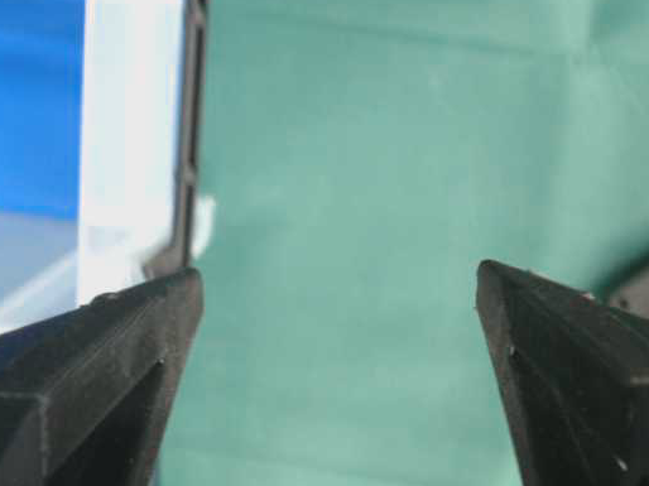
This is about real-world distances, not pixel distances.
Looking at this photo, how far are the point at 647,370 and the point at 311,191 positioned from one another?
33.5cm

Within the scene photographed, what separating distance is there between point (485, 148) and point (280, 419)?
18.6 cm

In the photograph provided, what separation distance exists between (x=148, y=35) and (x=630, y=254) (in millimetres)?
275

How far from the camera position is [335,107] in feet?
1.36

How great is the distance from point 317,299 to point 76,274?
0.13m

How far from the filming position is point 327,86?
1.355 feet

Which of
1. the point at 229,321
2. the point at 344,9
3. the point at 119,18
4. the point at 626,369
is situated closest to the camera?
the point at 626,369

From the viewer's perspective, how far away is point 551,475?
12.3 cm

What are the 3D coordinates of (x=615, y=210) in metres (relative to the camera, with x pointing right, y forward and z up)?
(0.148, 0.413, 0.017)

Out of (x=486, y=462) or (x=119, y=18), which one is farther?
(x=486, y=462)

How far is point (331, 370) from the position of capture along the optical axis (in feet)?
1.47

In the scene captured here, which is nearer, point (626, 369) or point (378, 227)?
point (626, 369)

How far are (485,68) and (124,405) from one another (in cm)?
31.7

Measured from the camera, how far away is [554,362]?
0.391 ft

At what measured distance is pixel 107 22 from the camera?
25.5 cm

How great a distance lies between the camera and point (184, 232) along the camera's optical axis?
33.3cm

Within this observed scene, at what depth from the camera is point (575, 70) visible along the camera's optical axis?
0.40 m

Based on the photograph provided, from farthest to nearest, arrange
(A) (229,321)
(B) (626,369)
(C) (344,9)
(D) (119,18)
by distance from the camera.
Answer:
(A) (229,321) → (C) (344,9) → (D) (119,18) → (B) (626,369)

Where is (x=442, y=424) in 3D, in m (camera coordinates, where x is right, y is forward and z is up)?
(0.065, 0.449, -0.100)

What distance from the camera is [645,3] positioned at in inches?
15.37

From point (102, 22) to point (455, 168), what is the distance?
0.697 ft

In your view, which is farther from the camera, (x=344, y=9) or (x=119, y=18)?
(x=344, y=9)

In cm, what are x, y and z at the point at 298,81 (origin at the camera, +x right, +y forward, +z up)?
(-1.3, 41.4, 8.1)
